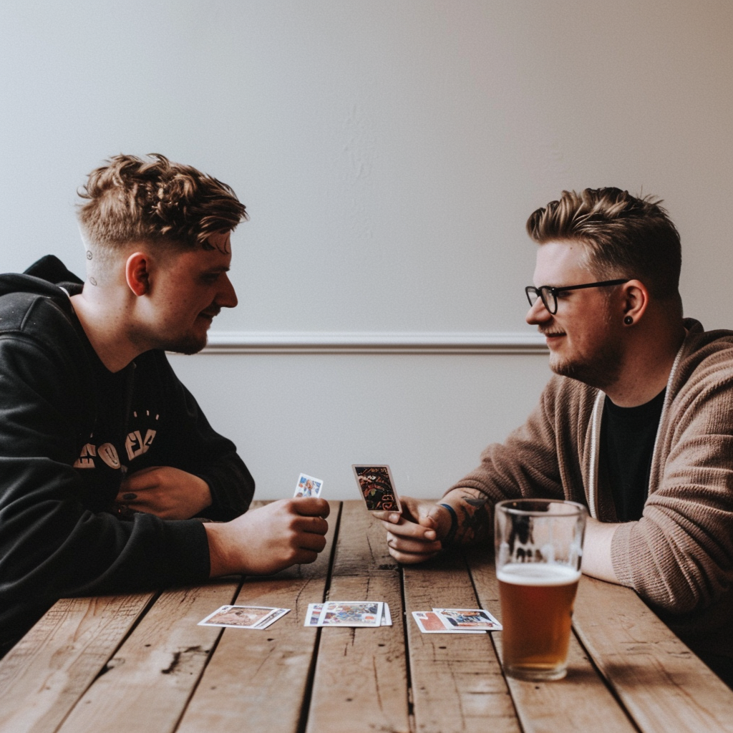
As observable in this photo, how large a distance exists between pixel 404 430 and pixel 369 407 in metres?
0.17

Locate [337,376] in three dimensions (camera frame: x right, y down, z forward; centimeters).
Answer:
(-11, 4, 308)

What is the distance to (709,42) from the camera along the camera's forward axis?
3.04 metres

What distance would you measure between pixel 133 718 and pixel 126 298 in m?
1.01

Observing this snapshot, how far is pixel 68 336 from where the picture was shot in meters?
1.53

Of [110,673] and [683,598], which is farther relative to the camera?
[683,598]

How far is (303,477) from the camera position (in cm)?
160

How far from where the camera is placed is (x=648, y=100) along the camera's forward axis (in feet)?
9.96

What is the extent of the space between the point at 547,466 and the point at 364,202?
1488 mm

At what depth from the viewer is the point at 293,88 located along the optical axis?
3.01m

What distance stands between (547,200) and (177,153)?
146cm

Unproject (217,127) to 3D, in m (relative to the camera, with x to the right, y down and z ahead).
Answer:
(-0.58, -0.93, 3.03)

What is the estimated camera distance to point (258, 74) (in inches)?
118

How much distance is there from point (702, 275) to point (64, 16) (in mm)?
2675

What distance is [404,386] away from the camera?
3.09m

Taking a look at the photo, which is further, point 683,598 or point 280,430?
point 280,430

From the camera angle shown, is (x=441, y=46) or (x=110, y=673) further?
(x=441, y=46)

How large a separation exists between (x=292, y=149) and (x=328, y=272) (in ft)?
1.62

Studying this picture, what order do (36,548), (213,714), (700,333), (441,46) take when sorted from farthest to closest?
(441,46) → (700,333) → (36,548) → (213,714)

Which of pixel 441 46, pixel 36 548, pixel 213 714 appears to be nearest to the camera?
pixel 213 714

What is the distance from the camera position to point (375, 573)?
146 cm

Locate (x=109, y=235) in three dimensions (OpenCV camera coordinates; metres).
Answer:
(-0.55, -0.28, 1.67)

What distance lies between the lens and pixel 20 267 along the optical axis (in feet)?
9.99
